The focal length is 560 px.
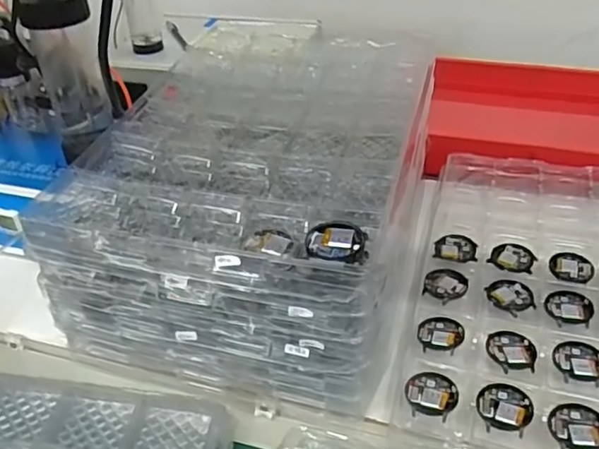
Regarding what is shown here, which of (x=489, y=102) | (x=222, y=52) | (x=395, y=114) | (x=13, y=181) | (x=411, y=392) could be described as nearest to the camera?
(x=411, y=392)

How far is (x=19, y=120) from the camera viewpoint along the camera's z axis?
2.265 ft

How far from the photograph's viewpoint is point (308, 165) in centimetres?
53.1

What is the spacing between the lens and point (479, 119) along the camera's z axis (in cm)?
113.5

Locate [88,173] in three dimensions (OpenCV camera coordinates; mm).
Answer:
(-201, -49, 534)

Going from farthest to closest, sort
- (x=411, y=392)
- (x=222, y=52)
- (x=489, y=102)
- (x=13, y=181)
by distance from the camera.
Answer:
(x=489, y=102)
(x=222, y=52)
(x=13, y=181)
(x=411, y=392)

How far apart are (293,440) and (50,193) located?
301 mm

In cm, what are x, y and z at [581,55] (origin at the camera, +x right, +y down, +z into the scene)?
(82.9, -49.7, 165.1)

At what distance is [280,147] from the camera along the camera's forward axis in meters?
0.564

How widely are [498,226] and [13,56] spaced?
590mm

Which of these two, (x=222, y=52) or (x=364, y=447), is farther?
(x=222, y=52)

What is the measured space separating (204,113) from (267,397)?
31.3cm

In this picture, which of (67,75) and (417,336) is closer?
(417,336)

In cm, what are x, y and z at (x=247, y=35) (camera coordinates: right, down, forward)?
(-6.9, -25.2, 75.0)

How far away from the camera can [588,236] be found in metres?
0.648

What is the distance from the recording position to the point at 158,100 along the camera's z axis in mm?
643

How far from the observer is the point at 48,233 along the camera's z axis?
0.485 m

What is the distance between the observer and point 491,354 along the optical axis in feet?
1.702

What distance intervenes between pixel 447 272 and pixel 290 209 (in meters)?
0.219

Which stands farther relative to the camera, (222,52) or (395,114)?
(222,52)

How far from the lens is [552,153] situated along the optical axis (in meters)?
0.802

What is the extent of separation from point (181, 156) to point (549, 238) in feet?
1.405

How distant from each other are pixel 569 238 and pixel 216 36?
51.8 centimetres
